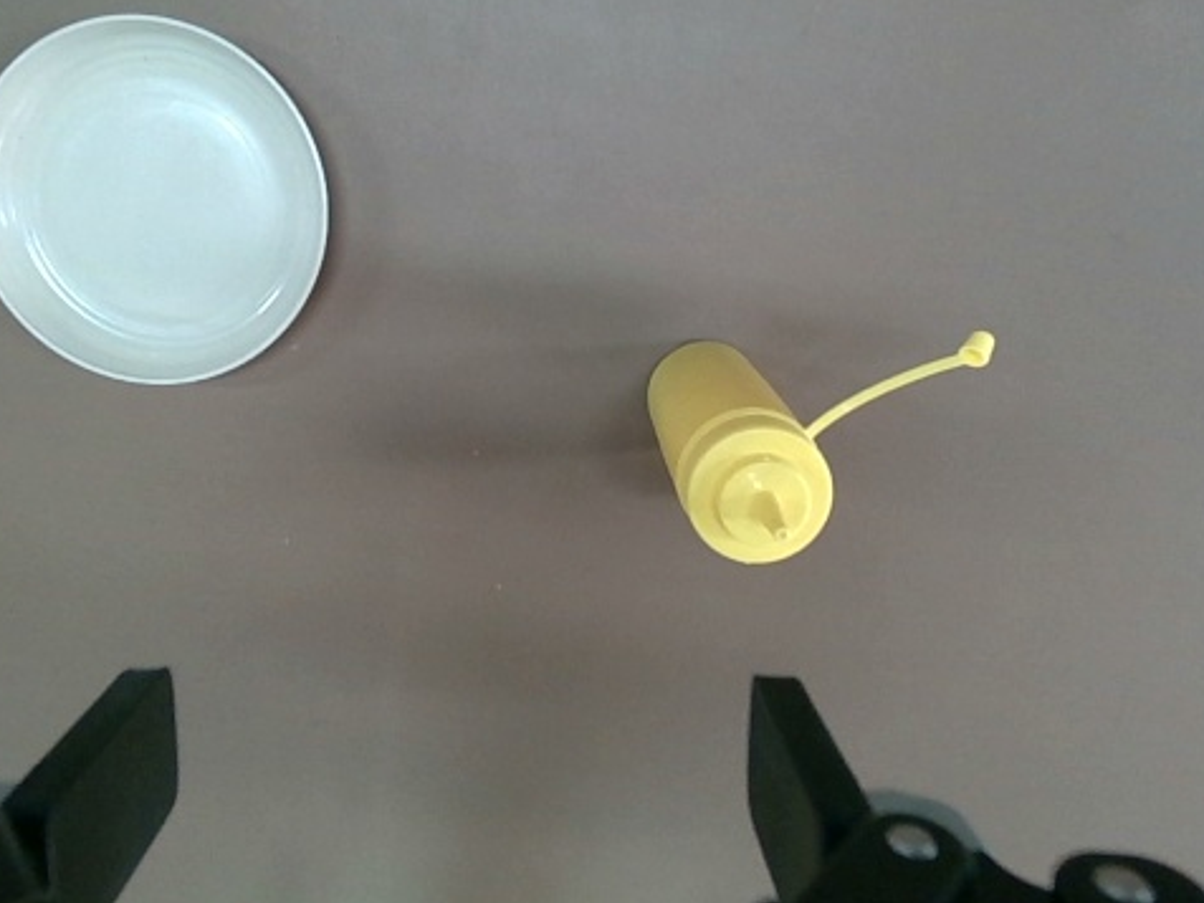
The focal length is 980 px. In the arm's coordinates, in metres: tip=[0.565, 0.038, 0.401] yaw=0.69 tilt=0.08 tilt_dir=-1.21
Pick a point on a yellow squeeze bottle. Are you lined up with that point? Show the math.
Yellow squeeze bottle: pixel (749, 471)
Going straight down, the gripper lands at: (526, 316)
Offset right in the image ≈ 0.095 m
Offset up in the image ≈ -0.038 m
Image right, in the arm's axes = (cos(yaw), sin(yaw)) = (cos(0.69), sin(0.69)) = (0.771, 0.637)
Image up, in the arm's axes = (-sin(yaw), cos(yaw)) = (-0.637, 0.771)
Move = offset right * image right + offset up * image up = 0.095 * (0.771, 0.637) + (-0.038) * (-0.637, 0.771) = (0.097, 0.031) m
New position = tip + move = (0.565, 0.038) + (0.097, 0.031) = (0.662, 0.069) m
Length of the move = sqrt(0.097^2 + 0.031^2) = 0.102 m
Lined up (within 0.02 m)? 0.102 >= 0.02, so no
